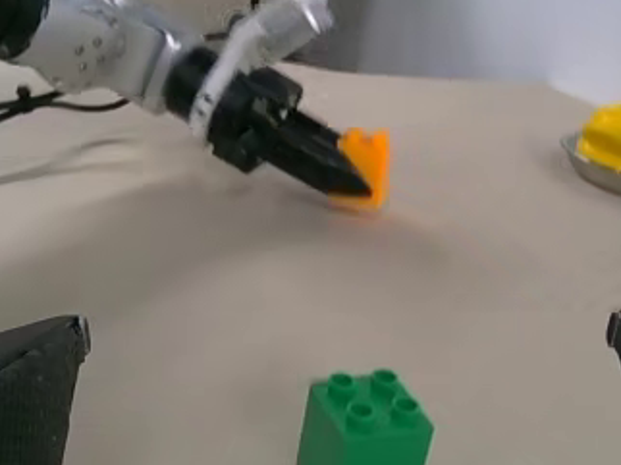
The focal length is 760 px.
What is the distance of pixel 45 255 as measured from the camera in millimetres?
379

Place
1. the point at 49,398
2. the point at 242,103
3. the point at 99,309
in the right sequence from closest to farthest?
the point at 49,398, the point at 99,309, the point at 242,103

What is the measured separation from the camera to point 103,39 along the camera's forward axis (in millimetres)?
447

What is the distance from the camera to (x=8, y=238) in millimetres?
390

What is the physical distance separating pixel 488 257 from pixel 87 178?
0.823 feet

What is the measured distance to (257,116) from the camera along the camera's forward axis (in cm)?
45.9

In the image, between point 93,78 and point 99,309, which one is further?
point 93,78

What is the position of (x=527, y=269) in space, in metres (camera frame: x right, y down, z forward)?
(0.131, 0.022, 0.459)

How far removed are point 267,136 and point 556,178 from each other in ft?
0.972

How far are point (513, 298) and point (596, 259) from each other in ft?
0.343

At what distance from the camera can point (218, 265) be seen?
398 millimetres

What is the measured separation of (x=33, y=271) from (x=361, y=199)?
213 millimetres

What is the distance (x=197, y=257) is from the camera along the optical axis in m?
0.401

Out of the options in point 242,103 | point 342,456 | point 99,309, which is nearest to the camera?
point 342,456

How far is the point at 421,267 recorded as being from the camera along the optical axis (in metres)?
0.435

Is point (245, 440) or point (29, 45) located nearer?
point (245, 440)

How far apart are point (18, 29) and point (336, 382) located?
27.2 centimetres

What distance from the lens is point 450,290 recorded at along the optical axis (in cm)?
41.5

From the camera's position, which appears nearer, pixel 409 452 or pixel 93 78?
pixel 409 452

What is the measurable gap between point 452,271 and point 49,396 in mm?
367

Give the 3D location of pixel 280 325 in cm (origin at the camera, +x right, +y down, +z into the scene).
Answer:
(-1.4, 4.3, 35.2)

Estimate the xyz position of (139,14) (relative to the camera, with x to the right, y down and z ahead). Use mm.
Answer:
(-103, -131, 467)

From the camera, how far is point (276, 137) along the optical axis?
0.464 metres
